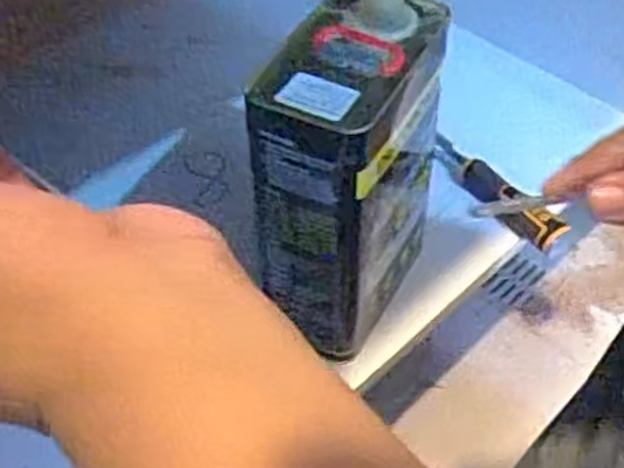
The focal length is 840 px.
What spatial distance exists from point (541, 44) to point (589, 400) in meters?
0.442

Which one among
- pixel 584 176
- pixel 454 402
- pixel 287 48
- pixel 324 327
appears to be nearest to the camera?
pixel 584 176

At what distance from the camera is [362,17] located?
62.4 centimetres

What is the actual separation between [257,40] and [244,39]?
1.3 centimetres

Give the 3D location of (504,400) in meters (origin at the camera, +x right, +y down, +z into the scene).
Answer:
(0.205, 0.178, 0.871)

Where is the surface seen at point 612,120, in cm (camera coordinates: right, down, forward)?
(35.2, -13.6, 95.7)

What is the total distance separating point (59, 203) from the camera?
220mm

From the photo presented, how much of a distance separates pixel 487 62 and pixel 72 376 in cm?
81.3

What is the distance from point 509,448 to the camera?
0.826m

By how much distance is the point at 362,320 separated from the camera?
2.209ft

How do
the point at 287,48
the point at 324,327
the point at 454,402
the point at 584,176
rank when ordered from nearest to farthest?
the point at 584,176
the point at 287,48
the point at 324,327
the point at 454,402

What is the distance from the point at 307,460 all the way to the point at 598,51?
84.0 cm

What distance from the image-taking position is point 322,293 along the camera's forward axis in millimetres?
650

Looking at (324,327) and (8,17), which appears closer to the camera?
(324,327)

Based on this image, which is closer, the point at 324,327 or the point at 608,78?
the point at 324,327

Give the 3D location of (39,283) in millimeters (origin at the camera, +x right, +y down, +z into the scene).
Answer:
(-61, 12, 201)

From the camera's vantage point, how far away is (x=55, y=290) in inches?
7.93

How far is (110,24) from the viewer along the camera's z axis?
802 mm

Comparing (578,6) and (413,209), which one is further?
(578,6)

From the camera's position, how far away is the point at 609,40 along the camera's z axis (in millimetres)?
902

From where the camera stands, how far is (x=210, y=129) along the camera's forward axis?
90.9 centimetres

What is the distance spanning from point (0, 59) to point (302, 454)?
712 millimetres

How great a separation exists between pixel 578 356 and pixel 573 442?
31.7 centimetres
